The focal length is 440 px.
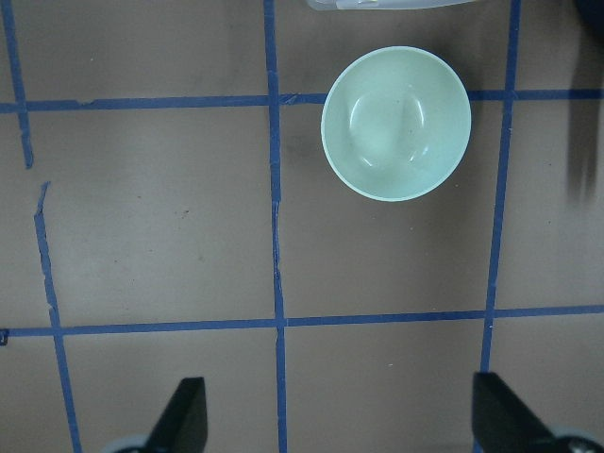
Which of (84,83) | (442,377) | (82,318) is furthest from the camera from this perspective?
(442,377)

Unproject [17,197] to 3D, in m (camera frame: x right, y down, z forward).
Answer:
(-0.294, -0.030, 0.449)

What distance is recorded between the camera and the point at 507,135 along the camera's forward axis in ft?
1.494

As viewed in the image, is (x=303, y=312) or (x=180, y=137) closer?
(x=180, y=137)

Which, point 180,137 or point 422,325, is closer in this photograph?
point 180,137

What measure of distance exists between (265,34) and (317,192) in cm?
16.2

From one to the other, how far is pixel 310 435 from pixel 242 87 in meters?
0.409

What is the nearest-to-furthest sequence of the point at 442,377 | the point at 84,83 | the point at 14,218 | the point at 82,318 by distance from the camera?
the point at 84,83 < the point at 14,218 < the point at 82,318 < the point at 442,377

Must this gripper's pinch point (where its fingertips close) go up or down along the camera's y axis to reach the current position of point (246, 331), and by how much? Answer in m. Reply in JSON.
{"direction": "down", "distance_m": 0.061}

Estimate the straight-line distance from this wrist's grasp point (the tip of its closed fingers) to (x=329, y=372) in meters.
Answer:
0.369

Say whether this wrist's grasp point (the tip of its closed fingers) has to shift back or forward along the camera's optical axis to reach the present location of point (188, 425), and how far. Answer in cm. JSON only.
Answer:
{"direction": "back", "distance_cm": 3.7}

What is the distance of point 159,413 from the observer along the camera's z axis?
51.6 centimetres

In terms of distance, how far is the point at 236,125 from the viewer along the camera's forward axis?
17.39 inches

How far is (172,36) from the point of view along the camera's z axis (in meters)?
0.419

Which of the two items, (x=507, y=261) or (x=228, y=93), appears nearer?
(x=228, y=93)

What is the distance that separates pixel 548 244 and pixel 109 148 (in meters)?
0.479

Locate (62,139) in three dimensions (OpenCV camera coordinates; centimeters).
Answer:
(-24.1, -8.7, 43.7)

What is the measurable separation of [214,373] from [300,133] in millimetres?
288

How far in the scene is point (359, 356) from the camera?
50.8 centimetres

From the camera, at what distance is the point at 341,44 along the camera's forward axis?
42.9cm

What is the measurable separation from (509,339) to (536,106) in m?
0.262

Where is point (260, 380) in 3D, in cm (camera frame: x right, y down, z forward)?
(-5.0, 18.0, 51.1)

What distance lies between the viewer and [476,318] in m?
0.503

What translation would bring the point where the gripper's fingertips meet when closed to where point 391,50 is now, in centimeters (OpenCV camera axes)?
(6.3, -20.9, 21.8)

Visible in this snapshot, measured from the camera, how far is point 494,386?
5.20 inches

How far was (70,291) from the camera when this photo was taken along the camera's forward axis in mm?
475

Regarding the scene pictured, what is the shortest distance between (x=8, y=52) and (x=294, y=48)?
10.81 inches
